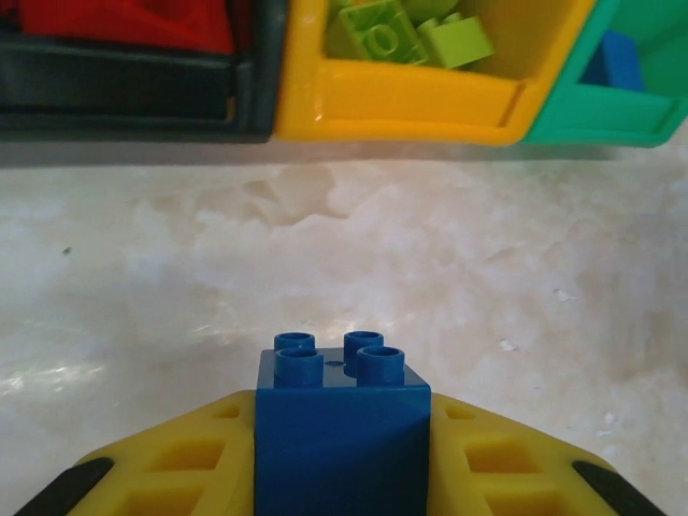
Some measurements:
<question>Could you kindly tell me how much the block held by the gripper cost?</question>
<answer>I'm sorry, but I can't tell the block's price from a photo.</answer>
<question>Estimate the camera's range to the blue lego at pixel (342, 419).</question>
<answer>About 0.071m.</answer>
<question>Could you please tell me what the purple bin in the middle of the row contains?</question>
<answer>The middle bin is actually yellow-orange rather than purple, and it contains lime green toy bricks.</answer>
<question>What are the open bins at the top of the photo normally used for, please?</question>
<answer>Storing and sorting small items</answer>
